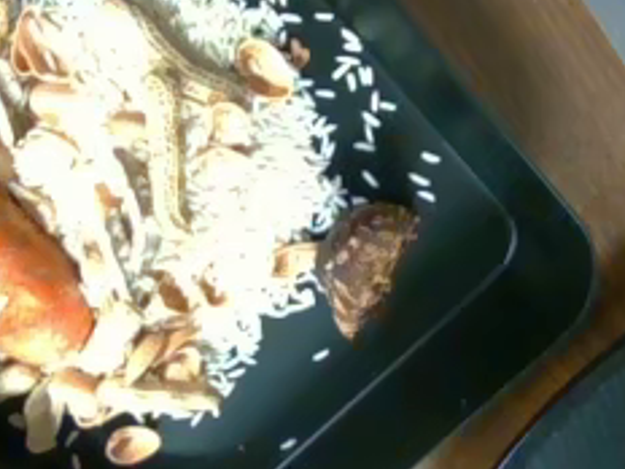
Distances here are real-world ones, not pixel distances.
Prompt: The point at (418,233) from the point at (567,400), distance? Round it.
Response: 3 in

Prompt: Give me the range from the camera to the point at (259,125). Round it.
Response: 10 in

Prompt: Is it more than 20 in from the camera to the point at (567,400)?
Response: no

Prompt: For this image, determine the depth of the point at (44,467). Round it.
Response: 11 in

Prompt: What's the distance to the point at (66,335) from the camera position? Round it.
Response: 10 in

